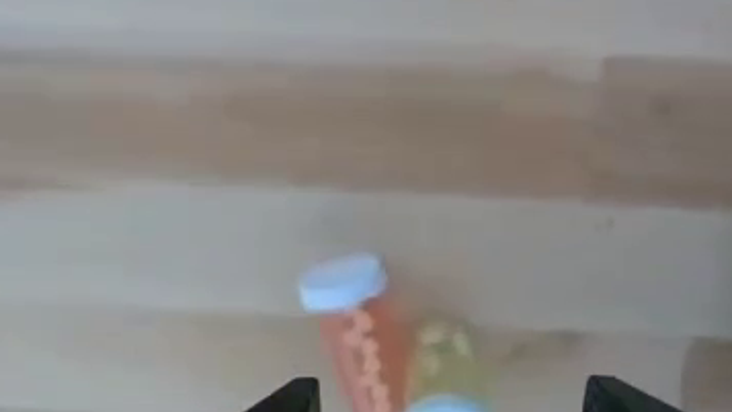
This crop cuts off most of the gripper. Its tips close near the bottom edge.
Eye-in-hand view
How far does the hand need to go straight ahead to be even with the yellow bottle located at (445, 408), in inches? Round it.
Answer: The yellow bottle located at (445, 408) is 2 inches ahead.
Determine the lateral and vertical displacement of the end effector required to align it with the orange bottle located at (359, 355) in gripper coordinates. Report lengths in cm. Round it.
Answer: The sideways and vertical offset from the gripper's axis to the orange bottle located at (359, 355) is 2 centimeters left and 5 centimeters down.
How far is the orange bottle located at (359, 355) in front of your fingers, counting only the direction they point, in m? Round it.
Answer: About 0.11 meters.
